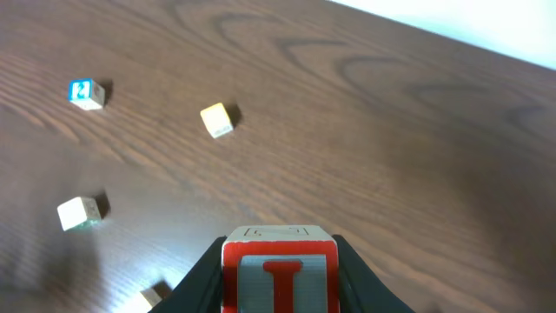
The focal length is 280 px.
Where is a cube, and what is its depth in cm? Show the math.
Location: (85, 95)
Endpoints: (86, 78), (86, 109)
Size in pixels = 109 - 78 = 31 px
True size: about 4.3 cm
Distance = focal length * true size / size in pixels = 280 * 4.3 / 31 = 38.8 cm
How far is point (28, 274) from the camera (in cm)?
34.4
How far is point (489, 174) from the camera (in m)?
0.36
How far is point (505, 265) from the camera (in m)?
0.33
